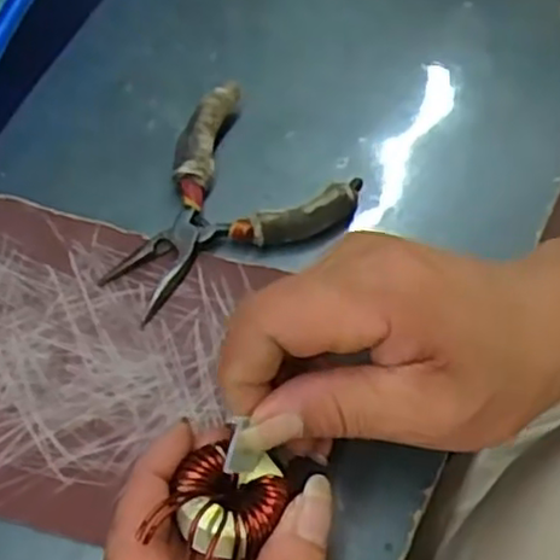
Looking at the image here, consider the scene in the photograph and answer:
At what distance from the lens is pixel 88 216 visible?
39.4cm

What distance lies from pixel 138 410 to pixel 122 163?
0.432ft

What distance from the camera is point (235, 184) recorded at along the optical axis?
0.399 meters

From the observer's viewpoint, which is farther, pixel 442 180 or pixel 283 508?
pixel 442 180

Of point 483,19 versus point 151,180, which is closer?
point 151,180

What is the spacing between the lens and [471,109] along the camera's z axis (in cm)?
42.3

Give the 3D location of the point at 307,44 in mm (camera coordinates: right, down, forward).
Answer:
(15, -128, 438)

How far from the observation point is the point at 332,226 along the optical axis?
1.236 feet

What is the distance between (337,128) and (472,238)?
0.292 ft

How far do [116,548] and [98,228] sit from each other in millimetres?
174

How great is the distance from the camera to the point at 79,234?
1.270 ft

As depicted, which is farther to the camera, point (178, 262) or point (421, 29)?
point (421, 29)

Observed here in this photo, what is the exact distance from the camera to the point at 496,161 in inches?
16.14

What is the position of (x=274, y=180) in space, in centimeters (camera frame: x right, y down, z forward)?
(-0.3, -5.0, 40.3)

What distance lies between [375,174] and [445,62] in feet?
0.263

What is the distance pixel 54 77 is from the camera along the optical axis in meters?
0.437

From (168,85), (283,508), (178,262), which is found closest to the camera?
(283,508)

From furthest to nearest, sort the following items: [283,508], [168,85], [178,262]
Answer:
[168,85]
[178,262]
[283,508]

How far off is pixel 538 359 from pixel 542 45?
0.753ft

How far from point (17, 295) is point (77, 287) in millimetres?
28

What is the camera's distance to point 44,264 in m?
0.380

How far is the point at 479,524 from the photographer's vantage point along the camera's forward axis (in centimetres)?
35.3

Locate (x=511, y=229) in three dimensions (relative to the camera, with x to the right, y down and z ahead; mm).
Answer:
(113, -25, 396)
